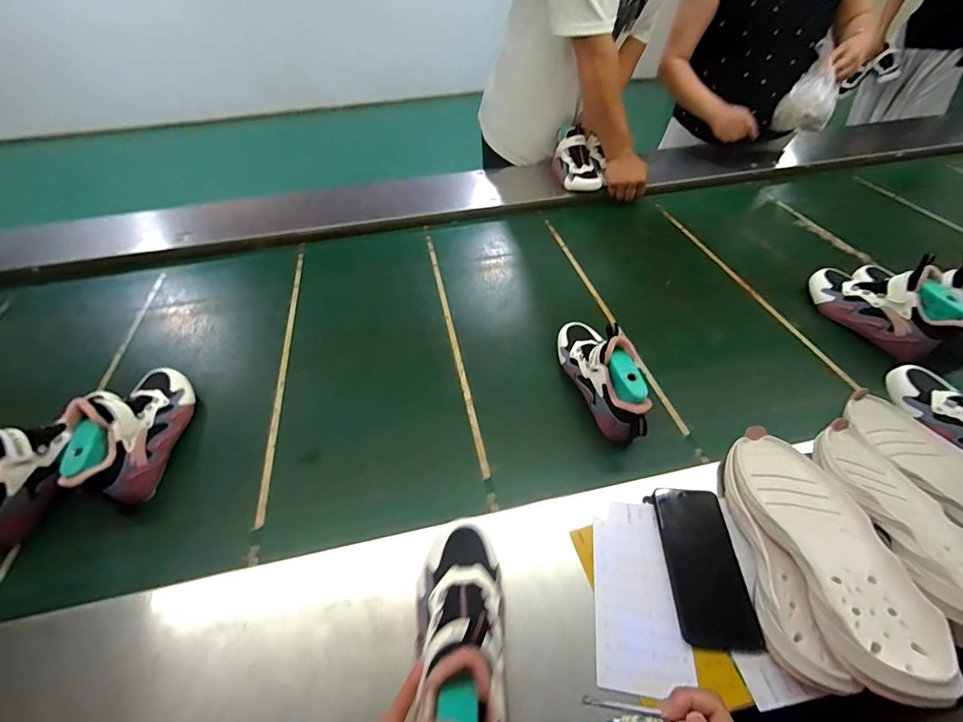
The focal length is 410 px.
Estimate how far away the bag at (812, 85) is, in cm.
101.8
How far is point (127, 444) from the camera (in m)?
0.56
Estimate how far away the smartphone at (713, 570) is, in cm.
46.4
